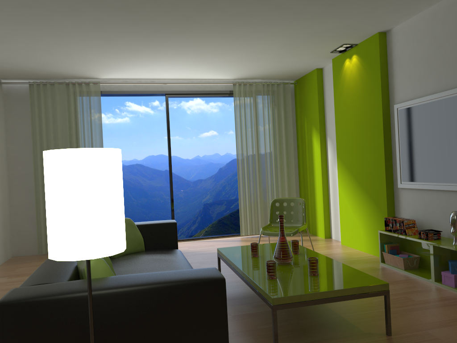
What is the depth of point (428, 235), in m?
3.78
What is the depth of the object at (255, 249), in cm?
358.2
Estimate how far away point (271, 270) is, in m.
2.81
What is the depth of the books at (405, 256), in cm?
417.6
